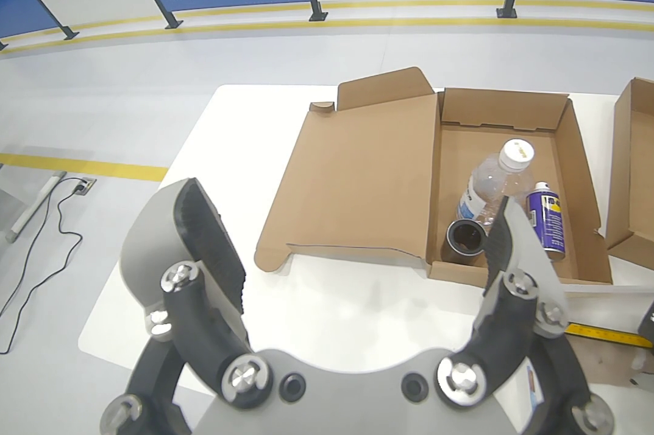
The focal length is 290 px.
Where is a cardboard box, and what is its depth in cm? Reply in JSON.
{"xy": [380, 168], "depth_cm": 47.2}
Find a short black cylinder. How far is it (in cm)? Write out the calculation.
Position in the image: (464, 243)
Edge pixels: (459, 263), (469, 219)
Span in the image = sqrt((469 - 459)^2 + (263 - 219)^2) = 45 px
Physical span: about 5.6 cm
Depth = focal length * physical span / span in the image = 290 * 5.6 / 45 = 36.1 cm
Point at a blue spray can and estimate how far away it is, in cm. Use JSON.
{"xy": [545, 210], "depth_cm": 39.9}
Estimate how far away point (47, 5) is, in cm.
280.3
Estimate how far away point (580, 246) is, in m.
0.392
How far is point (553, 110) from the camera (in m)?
0.486
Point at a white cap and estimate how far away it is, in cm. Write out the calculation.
Position in the image: (515, 156)
Edge pixels: (506, 170), (525, 140)
Span in the image = sqrt((525 - 506)^2 + (170 - 140)^2) = 36 px
Physical span: about 3.6 cm
Depth = focal length * physical span / span in the image = 290 * 3.6 / 36 = 29.0 cm
